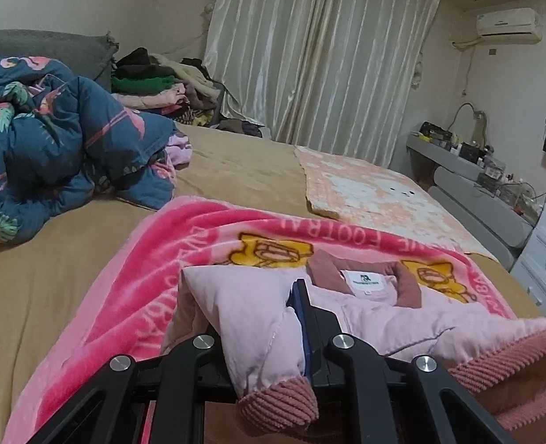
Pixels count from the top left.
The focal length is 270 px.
What's the depth of pixel column 204, row 260 in this frame?
0.49 m
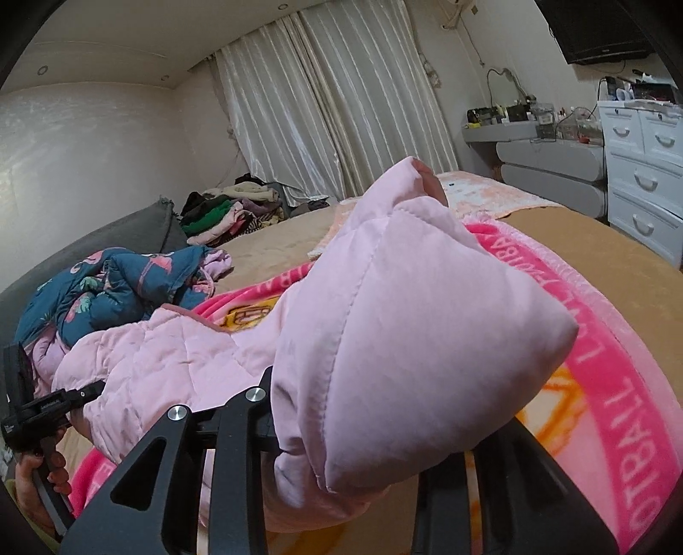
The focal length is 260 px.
What's the depth of pixel column 283, row 208 in this frame?
2.58 m
